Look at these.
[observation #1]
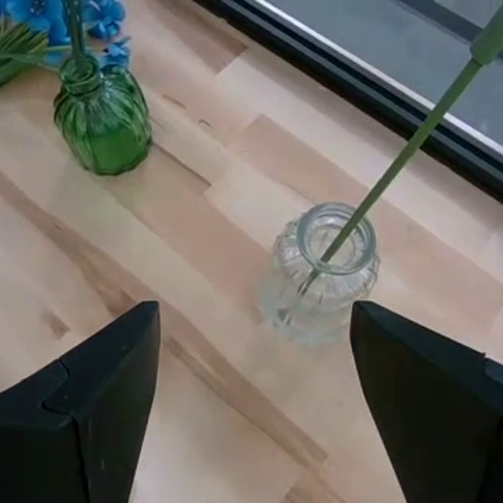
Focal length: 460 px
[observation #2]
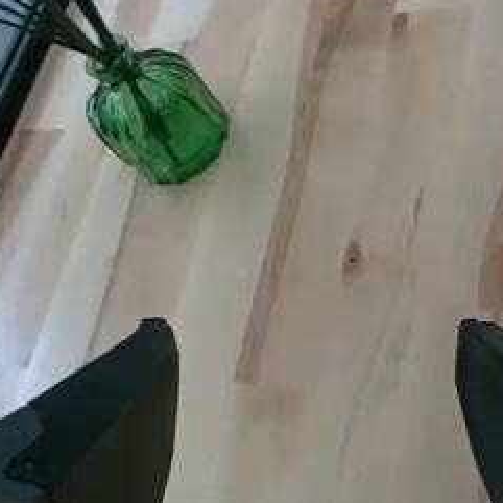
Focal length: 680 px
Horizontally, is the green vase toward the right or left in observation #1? left
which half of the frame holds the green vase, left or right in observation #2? left
